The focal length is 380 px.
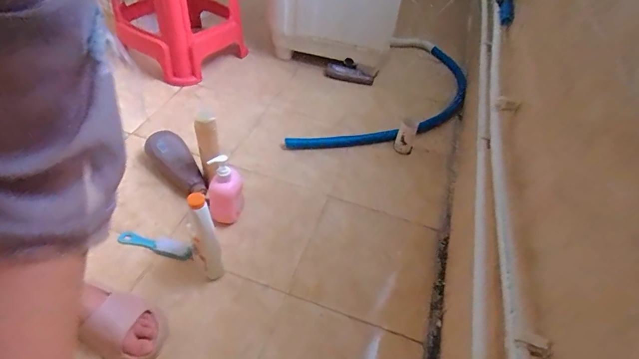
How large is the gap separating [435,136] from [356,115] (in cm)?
27.0

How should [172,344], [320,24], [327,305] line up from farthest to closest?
[320,24]
[327,305]
[172,344]

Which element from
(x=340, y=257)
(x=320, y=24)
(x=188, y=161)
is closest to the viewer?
(x=340, y=257)

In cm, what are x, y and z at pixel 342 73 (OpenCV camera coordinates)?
(8.2, -38.6, 137.6)

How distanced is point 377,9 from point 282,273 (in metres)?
0.873

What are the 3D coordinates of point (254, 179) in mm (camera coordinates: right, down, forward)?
(-172, -1, 1004)

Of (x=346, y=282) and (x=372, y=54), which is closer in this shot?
(x=346, y=282)

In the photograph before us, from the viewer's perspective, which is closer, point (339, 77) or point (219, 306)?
point (219, 306)

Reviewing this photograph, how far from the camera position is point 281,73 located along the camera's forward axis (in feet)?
4.725

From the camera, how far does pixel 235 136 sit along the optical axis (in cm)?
114.5

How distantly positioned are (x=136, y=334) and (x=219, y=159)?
366mm

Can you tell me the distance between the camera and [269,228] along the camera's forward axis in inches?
35.77

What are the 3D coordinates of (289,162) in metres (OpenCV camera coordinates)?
(-0.086, -0.047, 1.077)

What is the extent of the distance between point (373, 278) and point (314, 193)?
0.883ft

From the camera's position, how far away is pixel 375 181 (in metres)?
1.035

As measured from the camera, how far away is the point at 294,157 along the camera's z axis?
1.096m

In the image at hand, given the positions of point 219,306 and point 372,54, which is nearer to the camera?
point 219,306

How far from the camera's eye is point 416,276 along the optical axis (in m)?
0.860

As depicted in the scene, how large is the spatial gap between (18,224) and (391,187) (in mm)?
900

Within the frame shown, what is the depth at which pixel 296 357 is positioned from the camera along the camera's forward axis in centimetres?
70.4

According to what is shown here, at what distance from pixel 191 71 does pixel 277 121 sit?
0.390 metres

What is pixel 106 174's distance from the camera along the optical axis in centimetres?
24.2

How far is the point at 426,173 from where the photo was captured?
1110 millimetres
